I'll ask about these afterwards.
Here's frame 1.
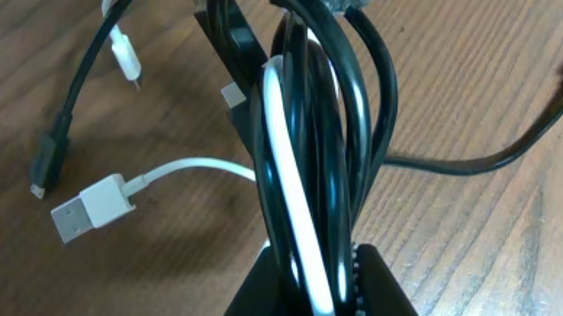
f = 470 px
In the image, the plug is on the left.
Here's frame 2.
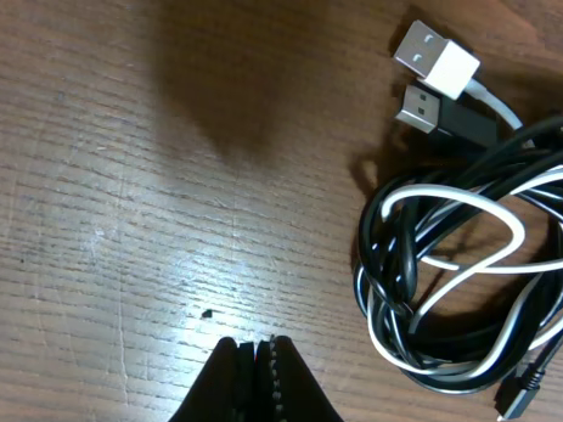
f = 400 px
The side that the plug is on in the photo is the right.
